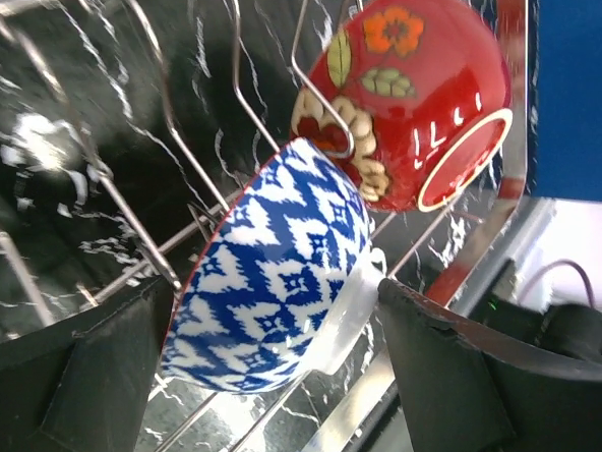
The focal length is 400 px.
Prompt: Which direction, right or left, gets the rack located at (322, 440) over to the red bowl located at (413, 73)?
Response: Right

Prompt: Is the blue-white patterned bowl located at (273, 269) found to the left or right of the red bowl located at (413, 73) in this wrist-cam image?
Response: Left

Prompt: Picture-wise, does getting the red bowl located at (413, 73) to the rack located at (322, 440) require moving it down or up?
Response: Down

Prompt: Does the rack located at (322, 440) need to move down or up in the image so that it reaches the blue-white patterned bowl located at (273, 269)?
Response: Up

